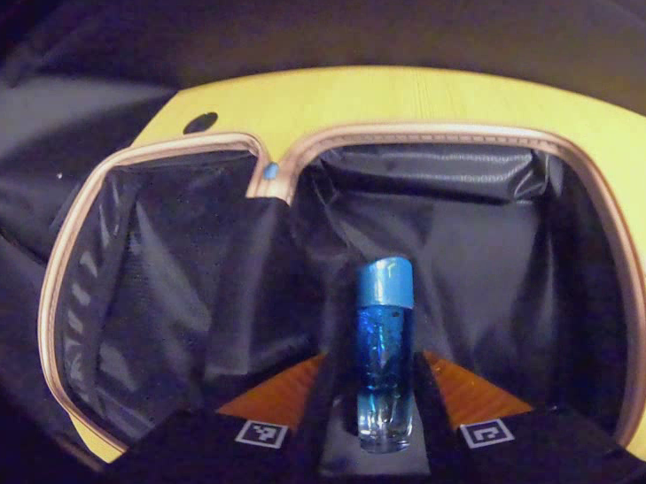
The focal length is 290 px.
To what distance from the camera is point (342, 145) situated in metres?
0.201

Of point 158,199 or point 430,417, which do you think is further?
point 158,199

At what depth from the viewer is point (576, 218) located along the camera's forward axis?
0.148m

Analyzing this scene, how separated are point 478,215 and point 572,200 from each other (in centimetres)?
8.1

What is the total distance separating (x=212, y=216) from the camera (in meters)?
0.207

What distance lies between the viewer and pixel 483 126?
0.171 metres

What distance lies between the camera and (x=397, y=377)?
135 millimetres

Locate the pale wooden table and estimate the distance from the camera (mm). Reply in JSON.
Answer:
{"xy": [384, 96], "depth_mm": 306}

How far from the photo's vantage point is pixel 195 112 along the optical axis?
373 mm

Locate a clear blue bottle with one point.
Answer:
[384, 357]

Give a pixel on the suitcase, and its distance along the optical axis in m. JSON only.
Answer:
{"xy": [357, 172], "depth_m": 0.206}

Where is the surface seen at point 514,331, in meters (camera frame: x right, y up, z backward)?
(0.130, -0.075, -0.159)

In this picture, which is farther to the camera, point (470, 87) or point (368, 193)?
point (470, 87)

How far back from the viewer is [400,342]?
0.145m

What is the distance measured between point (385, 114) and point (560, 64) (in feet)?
0.932

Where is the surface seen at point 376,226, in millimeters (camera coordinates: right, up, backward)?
(40, 13, -213)

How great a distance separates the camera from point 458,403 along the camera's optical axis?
82 mm

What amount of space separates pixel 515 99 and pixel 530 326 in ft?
1.042

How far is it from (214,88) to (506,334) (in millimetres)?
541

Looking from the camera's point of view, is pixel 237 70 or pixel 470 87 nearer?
pixel 470 87
